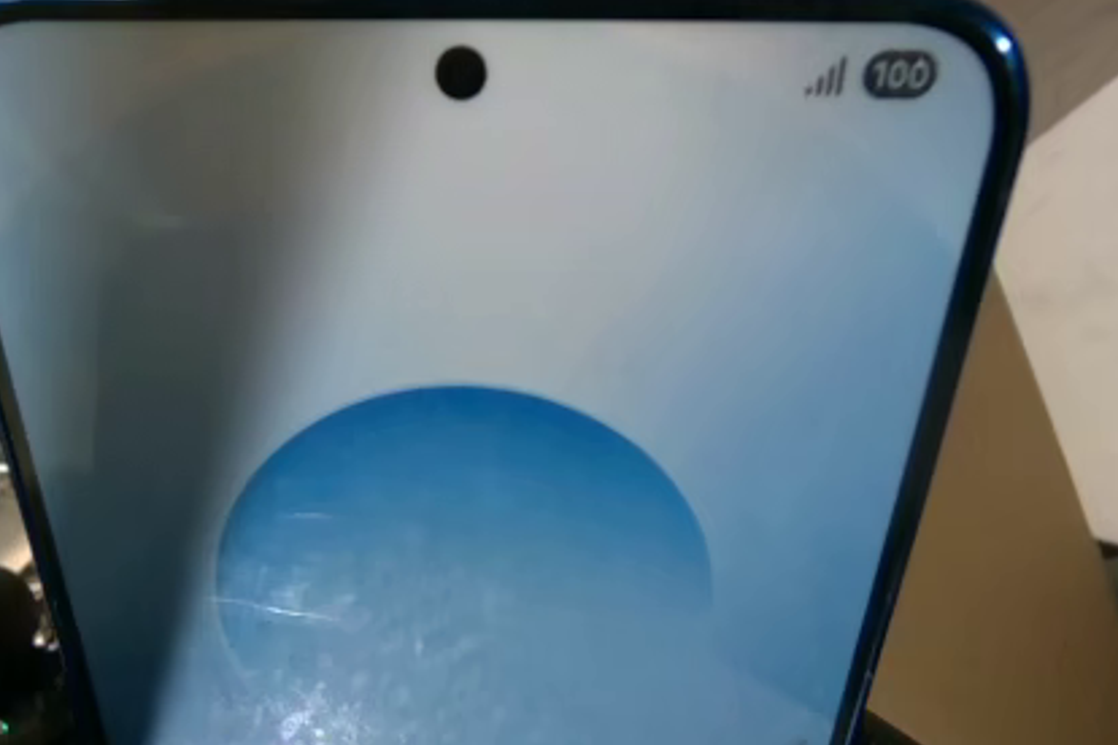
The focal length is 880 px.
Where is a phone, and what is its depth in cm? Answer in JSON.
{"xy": [471, 276], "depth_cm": 6.5}
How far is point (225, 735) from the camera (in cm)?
8.5
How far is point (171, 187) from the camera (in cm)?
6.2
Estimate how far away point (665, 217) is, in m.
0.062
